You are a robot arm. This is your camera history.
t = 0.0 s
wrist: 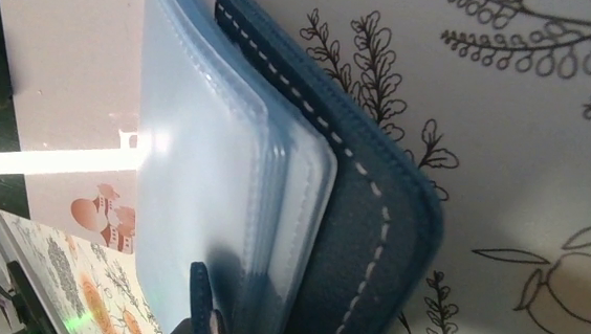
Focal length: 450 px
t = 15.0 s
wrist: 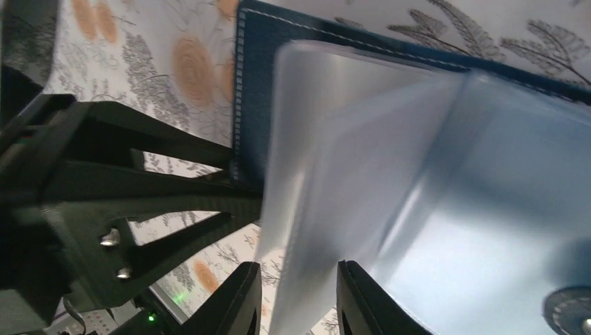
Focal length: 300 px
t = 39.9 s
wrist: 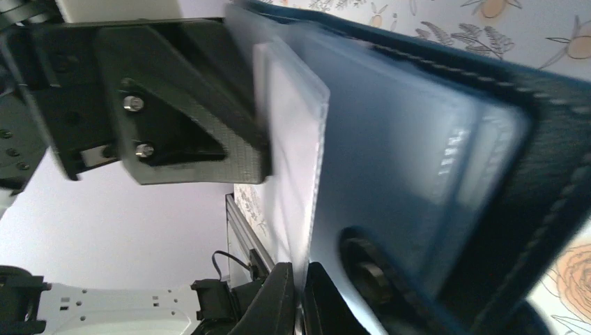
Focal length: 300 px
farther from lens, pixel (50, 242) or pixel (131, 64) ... pixel (50, 242)
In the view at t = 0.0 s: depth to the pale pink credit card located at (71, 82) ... 11 cm
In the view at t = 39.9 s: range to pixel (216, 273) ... 87 cm
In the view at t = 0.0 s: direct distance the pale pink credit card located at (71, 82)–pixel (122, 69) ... 2 cm
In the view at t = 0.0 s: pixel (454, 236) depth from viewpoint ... 7 cm
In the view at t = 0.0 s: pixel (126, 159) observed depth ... 11 cm
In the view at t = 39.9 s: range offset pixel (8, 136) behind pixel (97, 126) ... 5 cm
